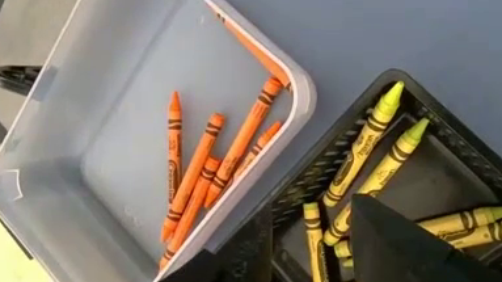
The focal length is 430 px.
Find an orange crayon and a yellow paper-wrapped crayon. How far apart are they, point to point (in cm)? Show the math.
Orange crayon: at (215, 121), depth: about 25.5 cm
Yellow paper-wrapped crayon: at (312, 209), depth: about 23.8 cm
Gap across the image: about 7.5 cm
Depth gap = 25.5 - 23.8 = 1.7 cm
Straight-line distance = sqrt(gap across the image^2 + depth gap^2) = sqrt(7.5^2 + 1.7^2) = 7.7 cm
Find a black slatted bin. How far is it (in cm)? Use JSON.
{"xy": [455, 177], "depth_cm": 21.2}
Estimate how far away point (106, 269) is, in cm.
26.9
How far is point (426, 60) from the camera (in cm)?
21.2
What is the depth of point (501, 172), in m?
0.16
